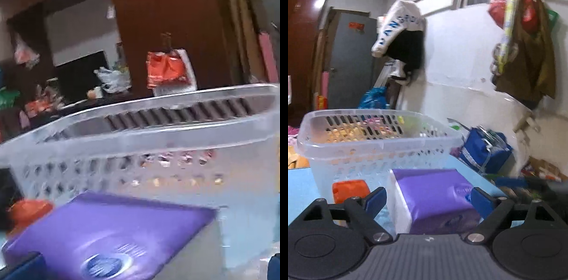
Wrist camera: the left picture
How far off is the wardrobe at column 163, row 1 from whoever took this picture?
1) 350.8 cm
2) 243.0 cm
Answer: 2) 243.0 cm
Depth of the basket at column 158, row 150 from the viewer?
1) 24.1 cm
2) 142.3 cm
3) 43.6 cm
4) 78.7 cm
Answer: 1) 24.1 cm
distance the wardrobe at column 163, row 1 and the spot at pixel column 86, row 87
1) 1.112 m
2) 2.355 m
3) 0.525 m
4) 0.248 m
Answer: 1) 1.112 m
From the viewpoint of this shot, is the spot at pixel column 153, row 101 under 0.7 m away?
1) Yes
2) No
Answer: 1) Yes
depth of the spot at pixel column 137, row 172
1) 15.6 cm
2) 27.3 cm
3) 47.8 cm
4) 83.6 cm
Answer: 2) 27.3 cm
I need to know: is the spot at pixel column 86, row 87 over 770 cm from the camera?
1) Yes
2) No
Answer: 2) No
